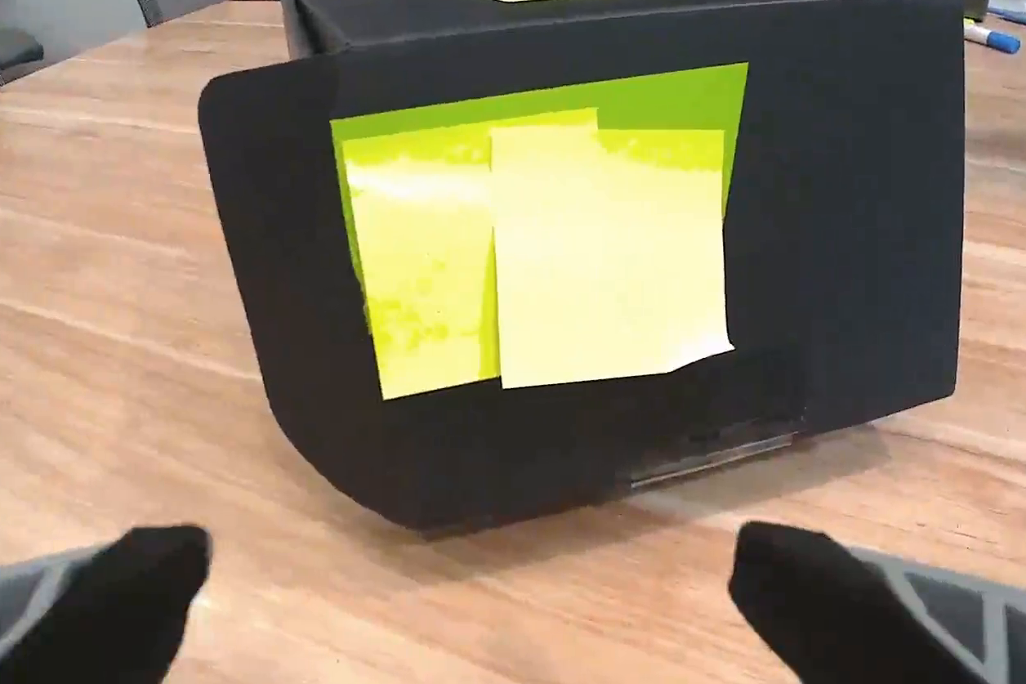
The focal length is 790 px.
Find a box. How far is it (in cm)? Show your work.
Location: (842, 224)
Edges: (235, 278), (964, 179)
Apparent size = √((964 − 235)² + (278 − 179)²) = 736 px
Actual size ≈ 25.9 cm
Depth = focal length × actual size / apparent size = 790 × 25.9 / 736 = 27.8 cm
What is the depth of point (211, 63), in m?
0.866
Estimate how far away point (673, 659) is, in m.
0.250
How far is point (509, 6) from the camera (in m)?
0.262
